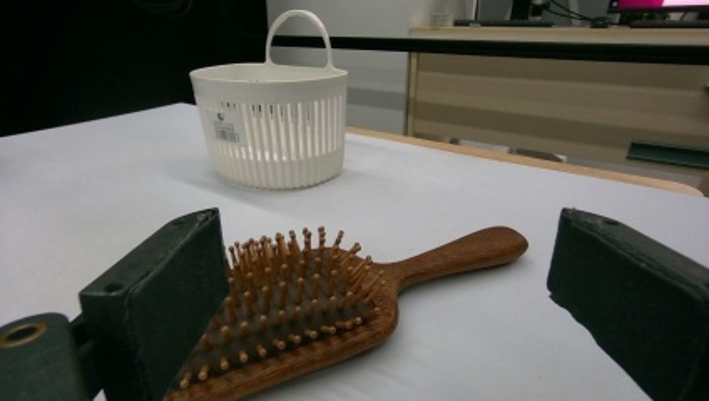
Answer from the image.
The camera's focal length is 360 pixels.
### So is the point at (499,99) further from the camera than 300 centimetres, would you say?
no

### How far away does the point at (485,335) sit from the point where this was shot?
18.7 centimetres

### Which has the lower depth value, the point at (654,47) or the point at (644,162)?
the point at (654,47)

